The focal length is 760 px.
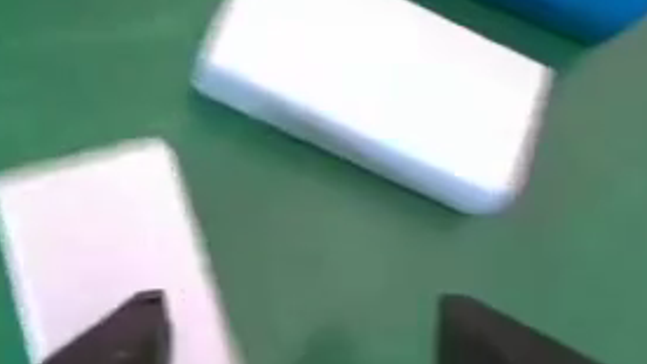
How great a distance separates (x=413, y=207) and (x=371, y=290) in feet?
0.06

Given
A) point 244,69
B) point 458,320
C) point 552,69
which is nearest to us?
point 458,320

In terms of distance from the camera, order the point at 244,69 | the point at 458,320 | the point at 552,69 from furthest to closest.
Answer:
the point at 552,69, the point at 244,69, the point at 458,320

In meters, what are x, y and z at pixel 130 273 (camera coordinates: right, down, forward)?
(-0.032, 0.015, 0.122)

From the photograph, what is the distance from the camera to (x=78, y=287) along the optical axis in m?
0.12

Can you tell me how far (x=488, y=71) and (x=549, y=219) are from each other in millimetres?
33

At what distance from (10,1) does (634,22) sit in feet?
0.40

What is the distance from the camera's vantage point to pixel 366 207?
144mm

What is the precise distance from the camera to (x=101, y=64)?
0.14 m

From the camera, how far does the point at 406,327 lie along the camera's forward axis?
0.460ft

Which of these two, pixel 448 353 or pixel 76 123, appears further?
pixel 76 123

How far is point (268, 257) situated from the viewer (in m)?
0.14

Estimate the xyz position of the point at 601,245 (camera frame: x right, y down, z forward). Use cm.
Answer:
(5.4, 1.2, 15.6)

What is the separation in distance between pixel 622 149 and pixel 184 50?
0.300 feet

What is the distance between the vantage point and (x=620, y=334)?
152 mm

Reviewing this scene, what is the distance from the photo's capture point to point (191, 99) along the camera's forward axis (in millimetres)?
141

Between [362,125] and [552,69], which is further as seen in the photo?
[552,69]

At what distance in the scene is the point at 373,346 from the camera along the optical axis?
0.14m

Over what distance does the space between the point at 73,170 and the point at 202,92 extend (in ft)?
0.10

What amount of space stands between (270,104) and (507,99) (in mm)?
43

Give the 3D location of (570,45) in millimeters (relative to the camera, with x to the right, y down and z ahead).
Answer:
(51, -29, 167)

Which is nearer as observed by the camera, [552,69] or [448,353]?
[448,353]

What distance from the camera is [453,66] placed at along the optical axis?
0.14 meters
